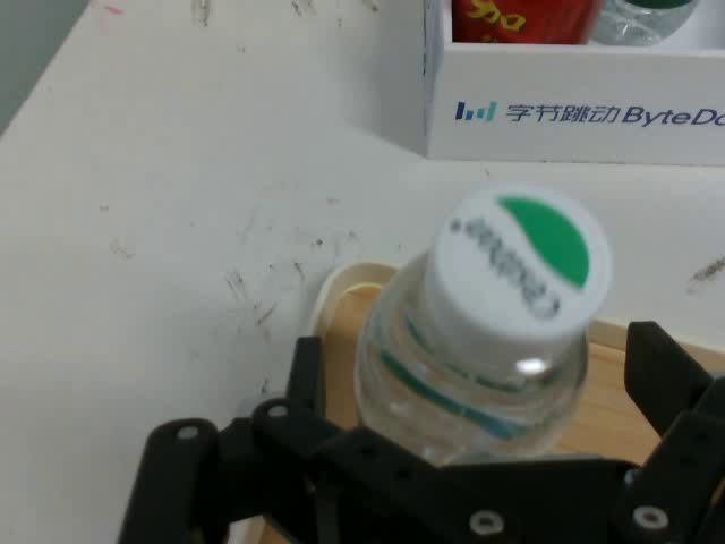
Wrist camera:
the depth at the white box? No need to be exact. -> approximately 30 cm
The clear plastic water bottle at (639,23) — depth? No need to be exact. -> approximately 35 cm
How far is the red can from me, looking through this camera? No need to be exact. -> approximately 27 cm
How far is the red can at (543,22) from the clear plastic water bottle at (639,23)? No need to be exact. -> approximately 12 cm
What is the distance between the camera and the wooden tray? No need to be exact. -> approximately 29 cm
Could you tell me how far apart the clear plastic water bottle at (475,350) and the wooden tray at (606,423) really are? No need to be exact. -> approximately 19 cm
